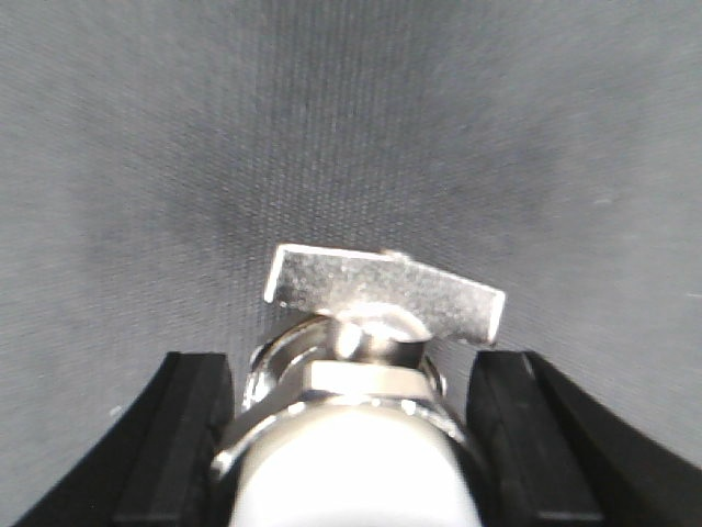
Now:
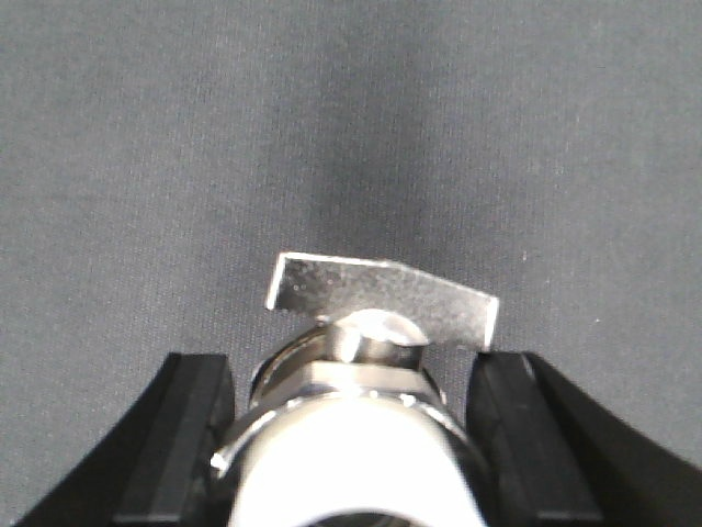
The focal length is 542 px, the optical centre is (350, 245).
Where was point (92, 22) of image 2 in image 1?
out of view
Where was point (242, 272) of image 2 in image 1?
[155, 216]
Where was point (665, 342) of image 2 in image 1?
out of view
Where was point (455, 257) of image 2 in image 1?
[474, 196]
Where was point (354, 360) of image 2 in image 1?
moved
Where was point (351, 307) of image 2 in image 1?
moved
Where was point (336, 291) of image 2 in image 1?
moved
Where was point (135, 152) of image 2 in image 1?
out of view
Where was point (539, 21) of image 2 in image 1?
out of view
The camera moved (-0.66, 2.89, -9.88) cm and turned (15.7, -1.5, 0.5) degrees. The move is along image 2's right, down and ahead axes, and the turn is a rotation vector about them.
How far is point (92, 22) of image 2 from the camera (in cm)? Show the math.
Match in image 1: out of view, so can't triangulate
Depth ≈ 30.3 cm
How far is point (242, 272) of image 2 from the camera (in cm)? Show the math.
Match in image 1: (155, 216)
Lens distortion: small
Without the rotation = (155, 216) rotated by (-15.7, 1.5, -0.5) degrees = (167, 368)
Parallax in y = 368 − 272 = 96 px
Pixels from centre = 368 − 245 = 123 px
Depth = (focal length × move down − pixels from centre × move ahead) / parallax = (542 × 2.89 − 123 × (-9.88)) / 96 = (1566.38 − (-1215.24)) / 96 = 2781.62 / 96 = 29.0 cm
